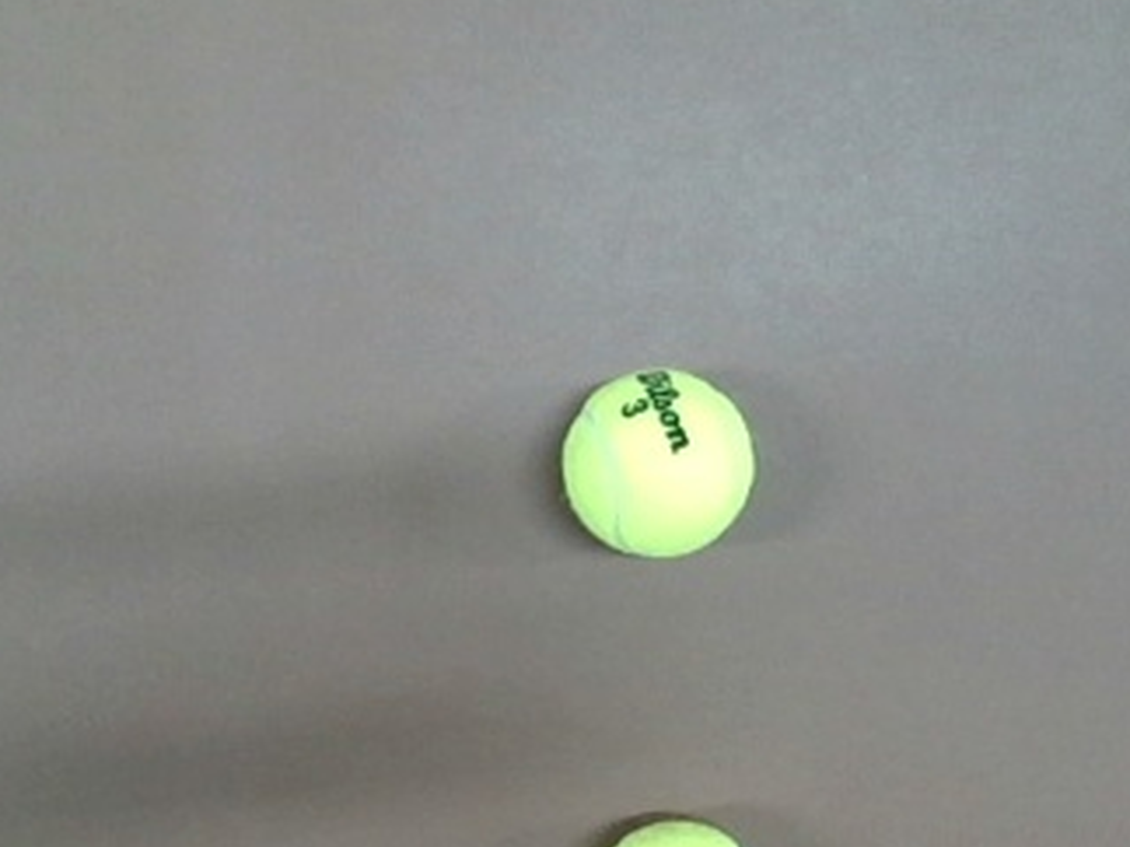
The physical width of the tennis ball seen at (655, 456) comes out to 7 cm.
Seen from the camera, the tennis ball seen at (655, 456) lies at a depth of 46 cm.
